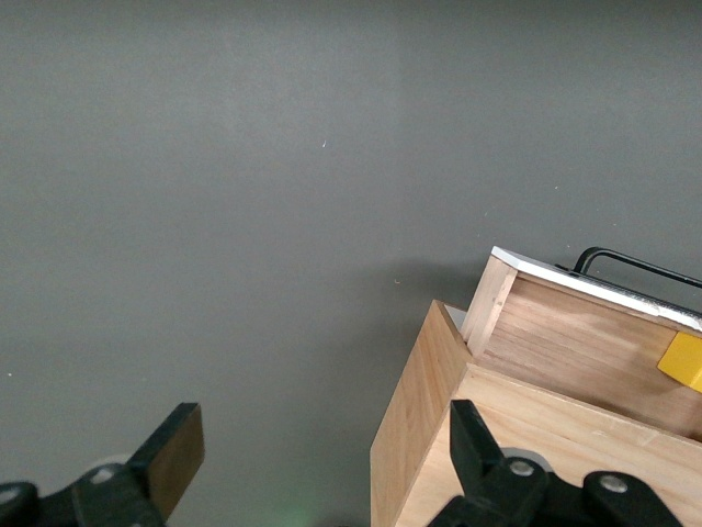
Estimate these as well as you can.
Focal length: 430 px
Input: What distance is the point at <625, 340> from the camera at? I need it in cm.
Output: Approximately 45.7 cm.
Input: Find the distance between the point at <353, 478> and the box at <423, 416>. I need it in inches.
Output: Approximately 10.3 in.
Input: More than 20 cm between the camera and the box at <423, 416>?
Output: Yes.
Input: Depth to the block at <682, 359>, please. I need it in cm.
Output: Approximately 43.4 cm.
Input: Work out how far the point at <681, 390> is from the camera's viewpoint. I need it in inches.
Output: Approximately 18.2 in.
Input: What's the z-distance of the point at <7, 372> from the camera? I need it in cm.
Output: Approximately 62.6 cm.
